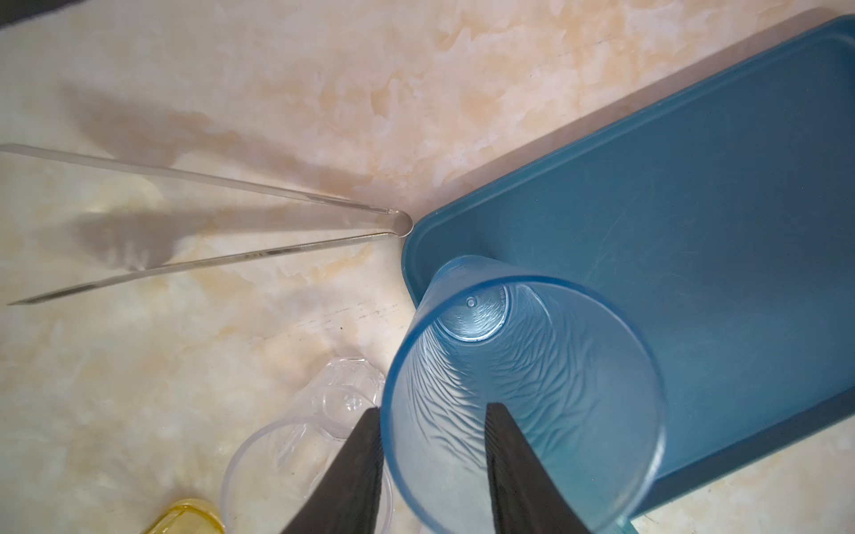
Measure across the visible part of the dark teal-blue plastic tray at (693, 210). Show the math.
Physical size ≈ 27.8 cm
Edge pixels: (616, 123), (773, 450)
Size in the image = √((773 - 616)² + (450 - 123)²) = 363 px
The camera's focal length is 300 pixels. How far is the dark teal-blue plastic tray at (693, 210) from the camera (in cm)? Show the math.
Depth = focal length · physical size / size in the image = 300 · 27.8 / 363 = 23.0 cm
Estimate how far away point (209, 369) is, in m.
0.224
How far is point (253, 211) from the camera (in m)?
0.214
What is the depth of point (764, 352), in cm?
23.6
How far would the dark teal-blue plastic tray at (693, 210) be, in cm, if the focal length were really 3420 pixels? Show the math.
Depth = focal length · physical size / size in the image = 3420 · 27.8 / 363 = 261.9 cm
